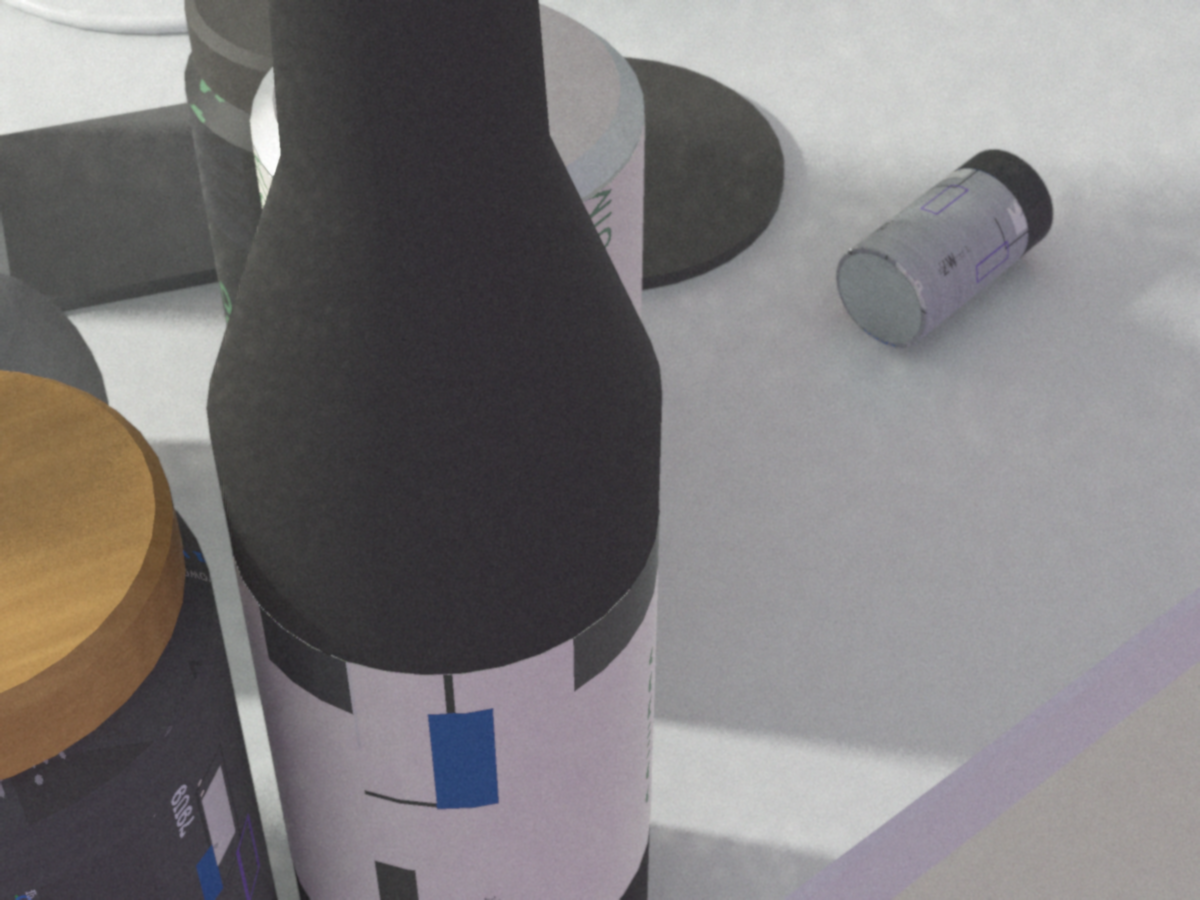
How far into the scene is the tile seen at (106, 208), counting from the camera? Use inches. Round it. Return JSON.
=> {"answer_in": 20}
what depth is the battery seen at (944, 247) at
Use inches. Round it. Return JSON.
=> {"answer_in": 18}
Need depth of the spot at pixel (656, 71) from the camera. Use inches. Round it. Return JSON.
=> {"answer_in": 22}
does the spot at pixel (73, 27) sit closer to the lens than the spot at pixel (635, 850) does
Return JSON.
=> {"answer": false}
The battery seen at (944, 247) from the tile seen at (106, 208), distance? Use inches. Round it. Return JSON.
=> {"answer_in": 8}
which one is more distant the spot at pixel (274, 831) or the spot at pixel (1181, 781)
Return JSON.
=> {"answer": "spot at pixel (1181, 781)"}
